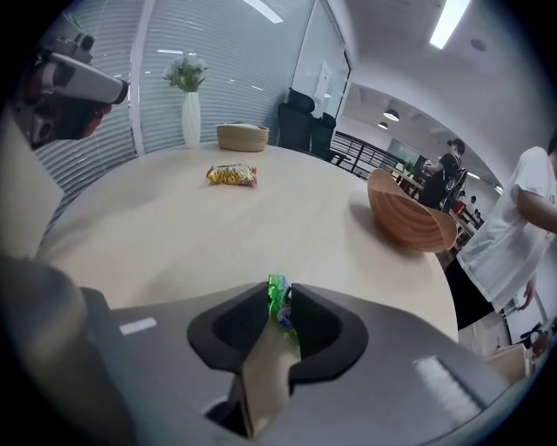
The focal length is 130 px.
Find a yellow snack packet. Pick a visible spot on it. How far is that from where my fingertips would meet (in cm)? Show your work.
Where the fingertips would meet: at (272, 281), depth ≈ 10.7 cm
Yellow snack packet: at (232, 176), depth ≈ 23.9 cm
Forward = object depth - fingertip depth = 23.9 - 10.7 = 13.2 cm
Right of the fingertips ≈ -8.5 cm
Down from the fingertips ≈ -13.7 cm
Distance = √(forward² + right² + down²) = √(13.2² + (-8.5)² + (-13.7)²) = 20.8 cm
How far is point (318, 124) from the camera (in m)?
1.379
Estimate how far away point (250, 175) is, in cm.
24.6
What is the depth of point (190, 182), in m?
0.237
